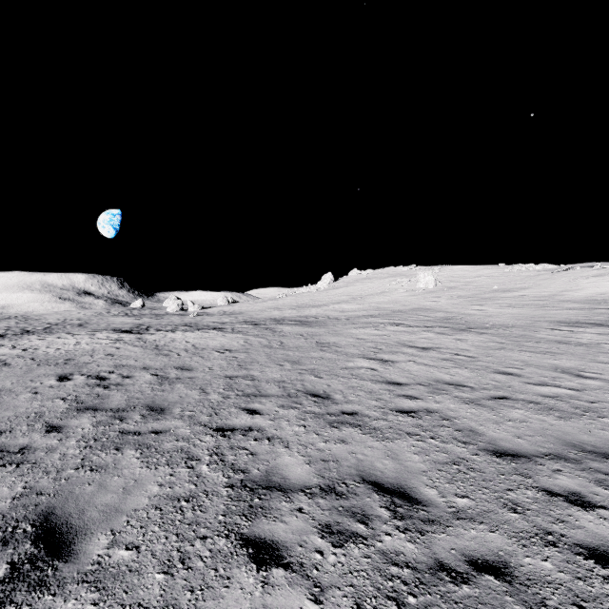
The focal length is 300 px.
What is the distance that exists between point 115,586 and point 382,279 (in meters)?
54.9

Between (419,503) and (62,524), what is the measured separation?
4.44 metres

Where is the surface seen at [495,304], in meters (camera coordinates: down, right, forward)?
(-0.04, 17.61, 28.11)

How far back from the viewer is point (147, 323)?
3338 cm

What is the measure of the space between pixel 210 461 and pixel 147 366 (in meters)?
8.23

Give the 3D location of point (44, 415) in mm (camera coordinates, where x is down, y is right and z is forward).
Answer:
(2625, -6163, 7211)

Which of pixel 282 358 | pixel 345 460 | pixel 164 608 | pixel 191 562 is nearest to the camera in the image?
pixel 164 608

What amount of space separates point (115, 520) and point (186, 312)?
174 ft

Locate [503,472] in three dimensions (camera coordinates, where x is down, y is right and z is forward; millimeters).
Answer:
(2598, 3084, 4711)

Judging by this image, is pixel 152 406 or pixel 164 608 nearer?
pixel 164 608

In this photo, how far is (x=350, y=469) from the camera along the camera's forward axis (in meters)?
4.82

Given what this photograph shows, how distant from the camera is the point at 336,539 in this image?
3.44 meters

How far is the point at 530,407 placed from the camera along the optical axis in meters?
7.27

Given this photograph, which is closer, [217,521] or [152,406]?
[217,521]

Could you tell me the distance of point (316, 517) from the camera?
379 cm

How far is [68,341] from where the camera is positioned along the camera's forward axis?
1930 cm

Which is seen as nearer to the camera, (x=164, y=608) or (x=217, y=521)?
(x=164, y=608)

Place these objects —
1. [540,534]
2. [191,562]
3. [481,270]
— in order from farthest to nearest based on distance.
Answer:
1. [481,270]
2. [540,534]
3. [191,562]

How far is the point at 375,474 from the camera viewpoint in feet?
15.4

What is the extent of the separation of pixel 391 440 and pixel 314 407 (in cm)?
220

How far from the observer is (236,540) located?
11.3 ft

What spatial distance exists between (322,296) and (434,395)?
4287cm

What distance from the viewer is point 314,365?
11.6m
